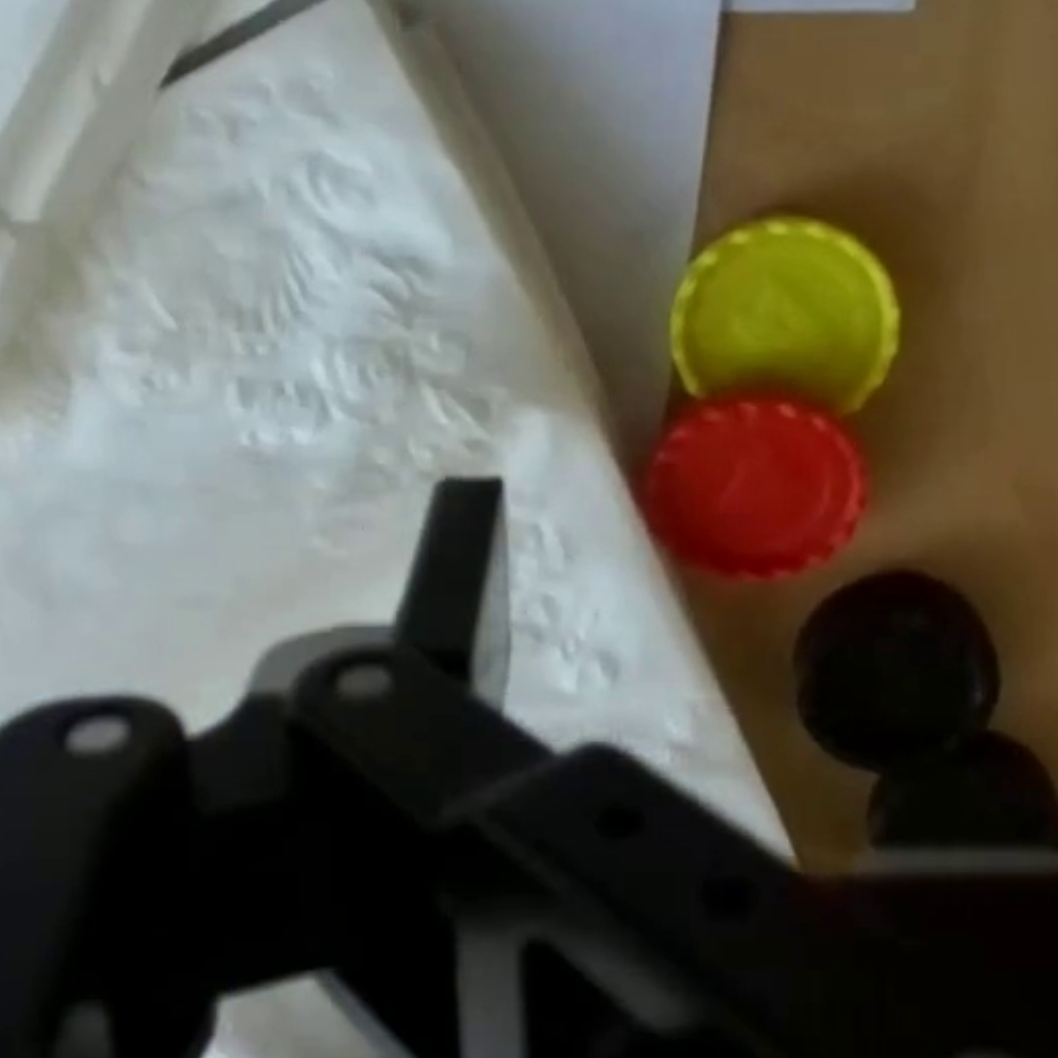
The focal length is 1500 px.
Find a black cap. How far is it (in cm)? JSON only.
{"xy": [893, 642], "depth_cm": 22.4}
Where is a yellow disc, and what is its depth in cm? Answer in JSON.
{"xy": [783, 309], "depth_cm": 20.8}
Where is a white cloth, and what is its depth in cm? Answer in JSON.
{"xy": [303, 346], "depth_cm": 19.9}
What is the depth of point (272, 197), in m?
0.19
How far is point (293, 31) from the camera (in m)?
0.19
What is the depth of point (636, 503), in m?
0.22
